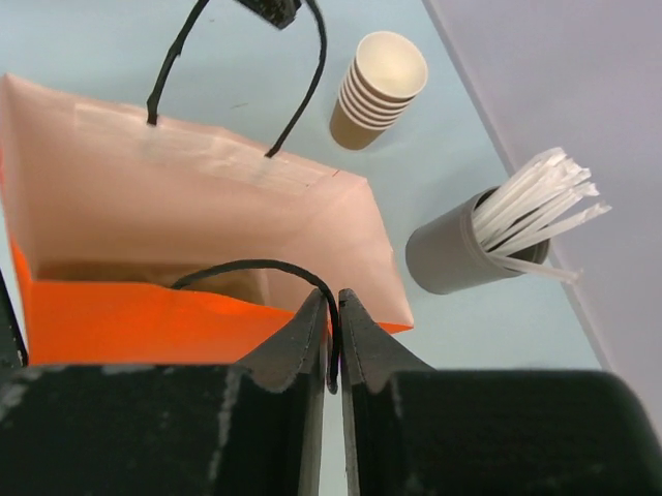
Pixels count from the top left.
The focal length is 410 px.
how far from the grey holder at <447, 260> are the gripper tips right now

About 36.6 centimetres.

